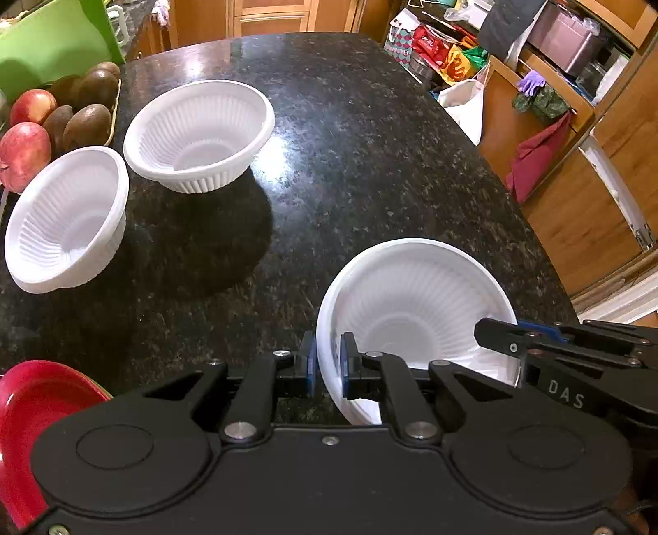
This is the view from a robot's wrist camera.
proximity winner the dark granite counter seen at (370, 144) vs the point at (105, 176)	The point at (105, 176)
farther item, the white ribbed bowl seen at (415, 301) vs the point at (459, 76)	The point at (459, 76)
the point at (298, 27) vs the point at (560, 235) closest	The point at (560, 235)
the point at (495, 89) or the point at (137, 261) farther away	The point at (495, 89)
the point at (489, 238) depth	29.8 centimeters
